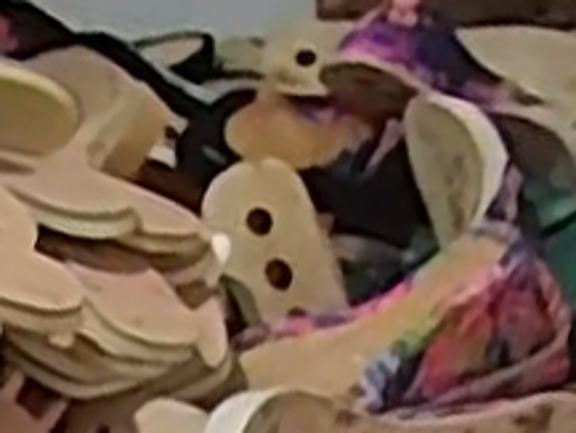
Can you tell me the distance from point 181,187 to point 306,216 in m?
0.08

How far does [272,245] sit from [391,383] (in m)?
0.12

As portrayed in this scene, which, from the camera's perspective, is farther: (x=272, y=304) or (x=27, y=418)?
(x=272, y=304)

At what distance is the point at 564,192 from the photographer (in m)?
1.23

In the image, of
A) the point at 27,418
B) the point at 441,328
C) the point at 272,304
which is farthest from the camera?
the point at 272,304

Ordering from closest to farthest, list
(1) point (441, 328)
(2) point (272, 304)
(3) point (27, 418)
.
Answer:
(3) point (27, 418)
(1) point (441, 328)
(2) point (272, 304)

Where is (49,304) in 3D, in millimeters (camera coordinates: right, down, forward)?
(-104, 38, 762)

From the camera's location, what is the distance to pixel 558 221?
120.6 centimetres

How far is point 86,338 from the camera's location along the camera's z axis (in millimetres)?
801

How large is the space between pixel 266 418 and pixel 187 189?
0.933 ft

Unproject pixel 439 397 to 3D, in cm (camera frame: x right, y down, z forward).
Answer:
(7.8, 9.4, 92.6)

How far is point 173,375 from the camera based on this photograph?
0.83 metres

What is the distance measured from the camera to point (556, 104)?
1273 mm

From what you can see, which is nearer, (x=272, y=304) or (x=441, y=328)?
(x=441, y=328)

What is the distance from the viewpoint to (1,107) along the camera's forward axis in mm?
875

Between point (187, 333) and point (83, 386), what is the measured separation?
0.218 ft

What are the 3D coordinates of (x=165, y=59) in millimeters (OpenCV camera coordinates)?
(-98, -126, 1410)

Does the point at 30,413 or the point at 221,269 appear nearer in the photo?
the point at 30,413

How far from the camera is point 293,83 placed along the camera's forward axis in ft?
4.37

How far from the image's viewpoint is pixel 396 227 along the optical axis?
1264mm

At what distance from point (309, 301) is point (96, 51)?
357 millimetres

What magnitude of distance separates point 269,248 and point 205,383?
164mm

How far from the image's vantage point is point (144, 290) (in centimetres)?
83.4
